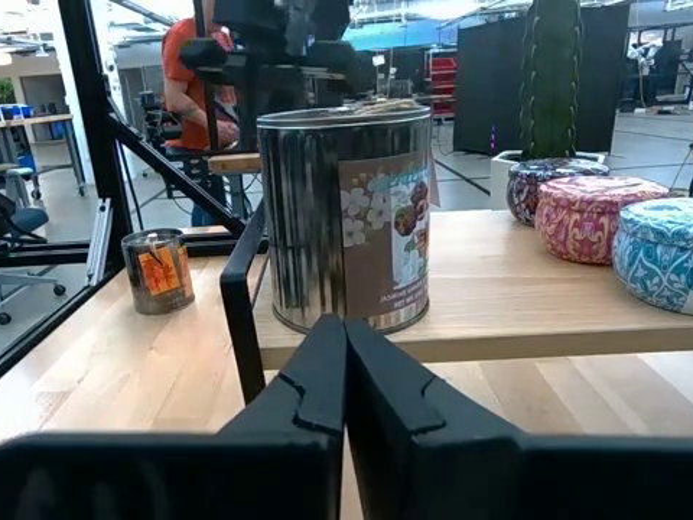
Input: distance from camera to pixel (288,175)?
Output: 17.9cm
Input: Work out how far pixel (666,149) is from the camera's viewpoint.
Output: 504.9cm
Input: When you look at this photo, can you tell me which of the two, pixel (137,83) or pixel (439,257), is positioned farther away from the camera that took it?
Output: pixel (137,83)
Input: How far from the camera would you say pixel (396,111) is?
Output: 17.6cm
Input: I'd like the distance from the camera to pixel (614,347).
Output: 19.9cm
